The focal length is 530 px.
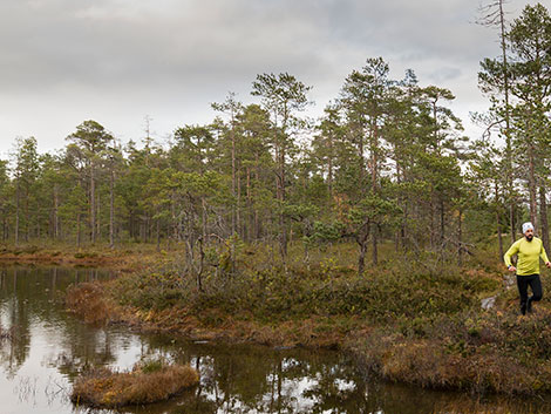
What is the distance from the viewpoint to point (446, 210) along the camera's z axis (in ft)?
89.7

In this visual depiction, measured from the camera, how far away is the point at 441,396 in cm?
1038

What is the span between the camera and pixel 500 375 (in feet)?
33.2

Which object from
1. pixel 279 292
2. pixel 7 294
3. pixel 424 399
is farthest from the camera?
pixel 7 294

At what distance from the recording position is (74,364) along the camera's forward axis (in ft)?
47.1

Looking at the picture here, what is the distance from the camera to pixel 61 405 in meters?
11.2

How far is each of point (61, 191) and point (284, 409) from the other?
59.3m

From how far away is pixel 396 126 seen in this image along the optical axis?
94.0ft

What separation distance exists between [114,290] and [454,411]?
717 inches

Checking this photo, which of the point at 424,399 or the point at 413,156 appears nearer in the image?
the point at 424,399

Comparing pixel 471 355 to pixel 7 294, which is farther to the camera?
pixel 7 294

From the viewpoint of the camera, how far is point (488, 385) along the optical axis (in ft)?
33.6

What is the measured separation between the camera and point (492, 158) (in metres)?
22.0

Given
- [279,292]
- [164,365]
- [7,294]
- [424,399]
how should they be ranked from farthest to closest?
1. [7,294]
2. [279,292]
3. [164,365]
4. [424,399]

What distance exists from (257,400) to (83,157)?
176ft

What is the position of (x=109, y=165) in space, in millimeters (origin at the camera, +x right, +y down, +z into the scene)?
(-16492, -4331, 57404)

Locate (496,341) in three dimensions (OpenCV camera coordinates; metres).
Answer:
(4.81, 2.92, 10.96)

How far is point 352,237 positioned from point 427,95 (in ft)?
50.0

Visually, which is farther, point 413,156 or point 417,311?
point 413,156

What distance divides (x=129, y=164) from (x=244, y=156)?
24724 mm

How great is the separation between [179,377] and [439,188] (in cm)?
1548

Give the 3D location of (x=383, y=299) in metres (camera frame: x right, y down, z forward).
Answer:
(3.43, 2.86, 16.15)

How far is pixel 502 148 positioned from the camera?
827 inches
